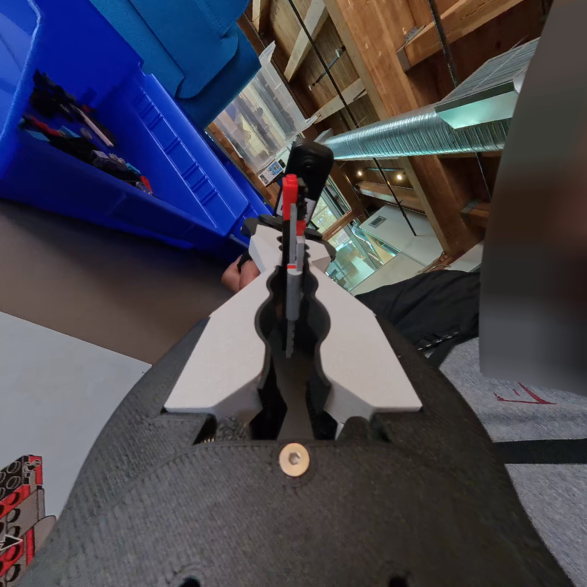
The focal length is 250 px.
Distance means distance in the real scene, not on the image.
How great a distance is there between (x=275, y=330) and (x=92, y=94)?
16.45 inches

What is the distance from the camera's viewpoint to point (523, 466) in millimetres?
201

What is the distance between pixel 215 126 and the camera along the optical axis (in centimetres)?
138.3

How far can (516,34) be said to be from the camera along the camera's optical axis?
214.5cm

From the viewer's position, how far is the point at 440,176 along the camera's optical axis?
11.981 ft

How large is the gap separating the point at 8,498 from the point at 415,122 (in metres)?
3.305

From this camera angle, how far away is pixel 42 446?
9.6cm

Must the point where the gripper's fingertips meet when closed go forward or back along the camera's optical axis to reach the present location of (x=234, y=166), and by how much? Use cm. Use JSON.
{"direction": "forward", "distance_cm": 42.1}

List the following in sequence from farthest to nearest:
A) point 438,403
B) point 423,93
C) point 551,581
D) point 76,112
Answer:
point 423,93
point 76,112
point 438,403
point 551,581

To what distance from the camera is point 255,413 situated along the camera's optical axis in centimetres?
7.4

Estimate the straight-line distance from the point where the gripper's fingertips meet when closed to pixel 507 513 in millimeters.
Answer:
127

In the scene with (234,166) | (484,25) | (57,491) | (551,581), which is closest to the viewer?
(551,581)

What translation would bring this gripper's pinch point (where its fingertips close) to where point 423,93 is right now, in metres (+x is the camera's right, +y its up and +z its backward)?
(1.682, 2.582, -3.041)

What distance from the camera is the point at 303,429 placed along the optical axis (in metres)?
0.270

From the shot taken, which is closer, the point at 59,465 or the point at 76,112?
the point at 59,465

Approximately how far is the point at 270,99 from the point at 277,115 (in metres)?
0.084

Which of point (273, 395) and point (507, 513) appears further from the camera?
point (273, 395)

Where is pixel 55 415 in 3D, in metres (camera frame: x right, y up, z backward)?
(-0.102, -0.052, -0.105)

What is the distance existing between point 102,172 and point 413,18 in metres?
4.372

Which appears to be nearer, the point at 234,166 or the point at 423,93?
the point at 234,166

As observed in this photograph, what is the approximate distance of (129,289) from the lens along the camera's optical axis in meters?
0.191

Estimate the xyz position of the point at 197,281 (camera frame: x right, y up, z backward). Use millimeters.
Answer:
(-114, 14, -290)

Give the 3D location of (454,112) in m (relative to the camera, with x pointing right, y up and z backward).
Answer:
(1.236, 1.389, -1.895)

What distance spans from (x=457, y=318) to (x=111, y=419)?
1.304ft

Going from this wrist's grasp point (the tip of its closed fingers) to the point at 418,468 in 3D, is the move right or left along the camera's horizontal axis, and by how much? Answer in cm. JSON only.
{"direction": "right", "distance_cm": 2.4}

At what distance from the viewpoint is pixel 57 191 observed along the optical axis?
15.0 cm

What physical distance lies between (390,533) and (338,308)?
0.067 metres
